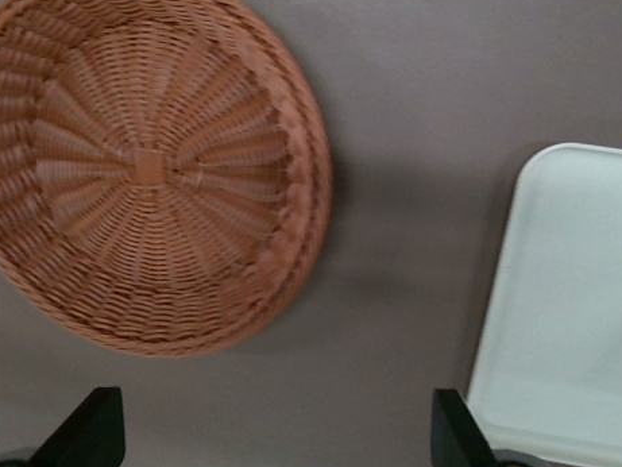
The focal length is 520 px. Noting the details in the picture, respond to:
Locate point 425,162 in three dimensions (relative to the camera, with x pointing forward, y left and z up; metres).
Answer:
(0.396, -0.087, 0.054)

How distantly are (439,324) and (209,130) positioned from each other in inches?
9.55

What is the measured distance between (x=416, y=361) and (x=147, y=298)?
235 mm

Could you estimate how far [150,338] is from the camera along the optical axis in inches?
16.81

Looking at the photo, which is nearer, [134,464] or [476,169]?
[476,169]

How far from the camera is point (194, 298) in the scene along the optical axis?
442mm

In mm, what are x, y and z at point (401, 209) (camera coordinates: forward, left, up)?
(410, -71, 19)

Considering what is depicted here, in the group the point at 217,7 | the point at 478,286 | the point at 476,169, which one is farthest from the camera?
the point at 478,286

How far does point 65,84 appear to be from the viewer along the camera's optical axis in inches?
16.30

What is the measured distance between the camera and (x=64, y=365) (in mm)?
510

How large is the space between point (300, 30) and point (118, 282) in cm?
26.1

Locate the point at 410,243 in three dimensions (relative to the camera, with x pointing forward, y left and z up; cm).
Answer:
(41.7, -8.0, -0.8)

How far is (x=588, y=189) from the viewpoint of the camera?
0.38 meters

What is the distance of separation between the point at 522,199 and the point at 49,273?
0.39 m

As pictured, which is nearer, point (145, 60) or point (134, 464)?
point (145, 60)

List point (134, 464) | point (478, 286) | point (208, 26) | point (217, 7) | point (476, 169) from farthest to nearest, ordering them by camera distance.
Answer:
point (134, 464) > point (478, 286) > point (476, 169) > point (208, 26) > point (217, 7)

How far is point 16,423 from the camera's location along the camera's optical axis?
54.3cm

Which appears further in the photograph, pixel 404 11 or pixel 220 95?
pixel 220 95

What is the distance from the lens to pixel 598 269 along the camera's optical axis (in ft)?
1.30

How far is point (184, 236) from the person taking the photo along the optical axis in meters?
0.43

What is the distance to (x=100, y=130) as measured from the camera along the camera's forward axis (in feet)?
1.37

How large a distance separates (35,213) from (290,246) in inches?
8.81

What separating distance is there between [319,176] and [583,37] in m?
0.21
